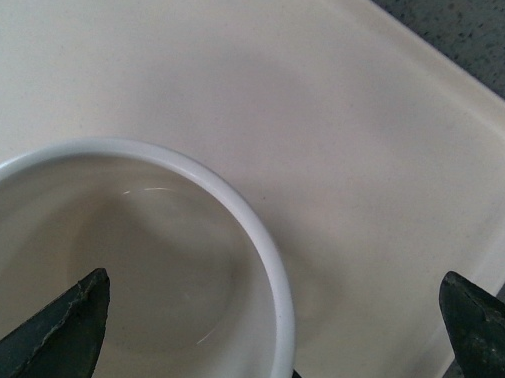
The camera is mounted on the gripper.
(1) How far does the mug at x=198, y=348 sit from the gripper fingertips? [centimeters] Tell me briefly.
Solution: 9.2 centimeters.
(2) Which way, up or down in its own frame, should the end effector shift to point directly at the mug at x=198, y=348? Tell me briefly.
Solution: Move down.
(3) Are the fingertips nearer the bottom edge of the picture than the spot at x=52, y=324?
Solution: No.
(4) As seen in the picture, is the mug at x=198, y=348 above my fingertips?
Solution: No.
